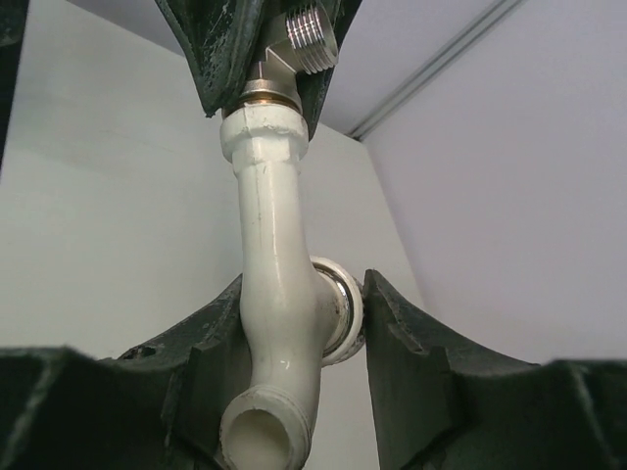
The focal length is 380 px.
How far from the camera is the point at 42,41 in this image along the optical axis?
1.552ft

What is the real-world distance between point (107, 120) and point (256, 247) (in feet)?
1.560

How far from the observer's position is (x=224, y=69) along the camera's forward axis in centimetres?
11.3

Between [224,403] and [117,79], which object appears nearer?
[224,403]

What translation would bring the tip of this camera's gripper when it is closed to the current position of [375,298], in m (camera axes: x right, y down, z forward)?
(0.020, 0.003, -0.030)

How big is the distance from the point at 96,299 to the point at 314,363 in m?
0.348

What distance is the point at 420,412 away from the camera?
0.072 meters

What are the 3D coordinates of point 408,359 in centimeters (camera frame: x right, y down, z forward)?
(1.9, 2.6, 8.1)

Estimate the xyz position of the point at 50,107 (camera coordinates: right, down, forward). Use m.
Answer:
(-0.308, -0.148, 0.438)

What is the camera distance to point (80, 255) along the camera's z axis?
0.382 m

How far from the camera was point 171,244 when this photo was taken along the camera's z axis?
1.505 ft

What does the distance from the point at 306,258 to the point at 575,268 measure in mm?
671

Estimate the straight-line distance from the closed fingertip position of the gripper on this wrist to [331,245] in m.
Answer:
0.528

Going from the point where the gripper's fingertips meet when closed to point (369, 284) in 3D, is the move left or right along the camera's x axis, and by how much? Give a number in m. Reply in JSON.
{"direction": "right", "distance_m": 0.020}

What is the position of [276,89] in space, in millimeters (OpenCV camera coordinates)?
(-12, -43, 114)

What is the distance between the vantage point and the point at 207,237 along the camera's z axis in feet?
1.641

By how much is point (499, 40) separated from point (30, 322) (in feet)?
2.946

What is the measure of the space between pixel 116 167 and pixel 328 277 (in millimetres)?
425

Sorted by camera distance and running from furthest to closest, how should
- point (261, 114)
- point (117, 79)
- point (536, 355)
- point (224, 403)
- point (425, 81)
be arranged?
point (425, 81), point (536, 355), point (117, 79), point (261, 114), point (224, 403)

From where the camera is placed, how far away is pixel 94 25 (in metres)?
0.546

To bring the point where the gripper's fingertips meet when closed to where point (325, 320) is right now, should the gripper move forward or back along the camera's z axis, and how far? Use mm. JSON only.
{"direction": "back", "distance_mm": 37}

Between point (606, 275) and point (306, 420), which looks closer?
point (306, 420)

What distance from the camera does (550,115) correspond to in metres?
0.684

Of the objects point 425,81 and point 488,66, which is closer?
point 488,66

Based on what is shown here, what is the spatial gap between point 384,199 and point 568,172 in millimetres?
376

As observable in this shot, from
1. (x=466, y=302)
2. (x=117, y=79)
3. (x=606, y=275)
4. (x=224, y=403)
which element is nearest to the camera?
(x=224, y=403)

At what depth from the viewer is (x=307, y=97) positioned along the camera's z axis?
130 millimetres
